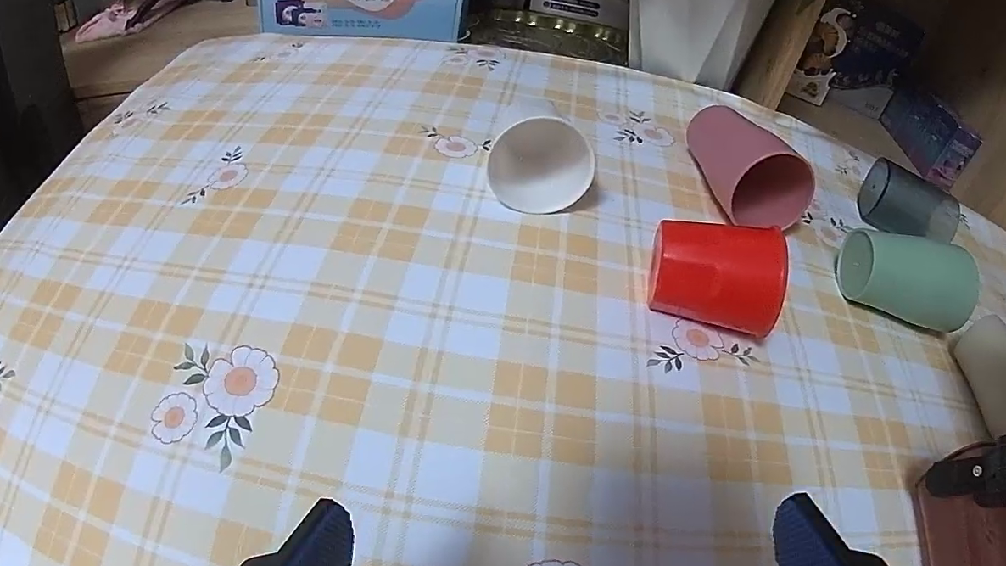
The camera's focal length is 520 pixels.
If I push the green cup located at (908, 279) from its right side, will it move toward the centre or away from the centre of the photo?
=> toward the centre
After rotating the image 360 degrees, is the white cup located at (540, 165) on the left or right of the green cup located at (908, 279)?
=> left
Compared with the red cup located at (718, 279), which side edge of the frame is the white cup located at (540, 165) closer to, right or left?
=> left
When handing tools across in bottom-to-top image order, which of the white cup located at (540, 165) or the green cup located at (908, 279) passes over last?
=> the white cup
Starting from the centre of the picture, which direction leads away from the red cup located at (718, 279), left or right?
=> left
